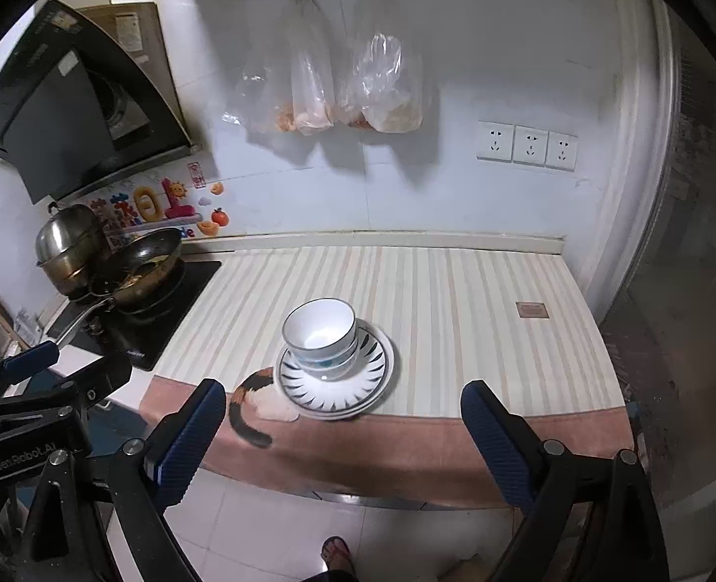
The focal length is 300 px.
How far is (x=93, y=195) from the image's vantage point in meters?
0.78

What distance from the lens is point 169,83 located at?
509 millimetres

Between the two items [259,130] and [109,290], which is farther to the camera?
[109,290]

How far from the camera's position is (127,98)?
17.43 inches

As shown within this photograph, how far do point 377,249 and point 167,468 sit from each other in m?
0.76

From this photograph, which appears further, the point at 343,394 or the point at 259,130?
the point at 259,130

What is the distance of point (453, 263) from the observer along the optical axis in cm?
72.9

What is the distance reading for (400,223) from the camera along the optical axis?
0.77 m

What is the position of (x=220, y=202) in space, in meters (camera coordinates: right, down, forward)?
(-0.387, -0.253, 0.778)

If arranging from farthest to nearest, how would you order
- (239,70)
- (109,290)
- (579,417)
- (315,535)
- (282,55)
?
(315,535) → (109,290) → (239,70) → (282,55) → (579,417)

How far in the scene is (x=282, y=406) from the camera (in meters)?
0.48

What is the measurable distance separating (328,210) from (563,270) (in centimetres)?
64.2

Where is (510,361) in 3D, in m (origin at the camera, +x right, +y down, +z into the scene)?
(0.284, 0.128, 0.502)

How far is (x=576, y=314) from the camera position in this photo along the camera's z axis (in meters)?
0.55

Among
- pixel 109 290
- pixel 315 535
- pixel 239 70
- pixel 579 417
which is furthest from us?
pixel 315 535

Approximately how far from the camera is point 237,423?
1.494ft

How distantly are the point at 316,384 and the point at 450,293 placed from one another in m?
0.35

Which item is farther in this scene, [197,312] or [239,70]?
[197,312]

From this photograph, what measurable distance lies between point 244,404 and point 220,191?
0.58 meters

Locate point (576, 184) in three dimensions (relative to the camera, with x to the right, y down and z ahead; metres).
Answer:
(0.553, -0.269, 0.586)

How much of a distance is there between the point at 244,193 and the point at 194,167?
0.17 m

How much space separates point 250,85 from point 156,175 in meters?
0.46

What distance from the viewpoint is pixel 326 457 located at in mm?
409
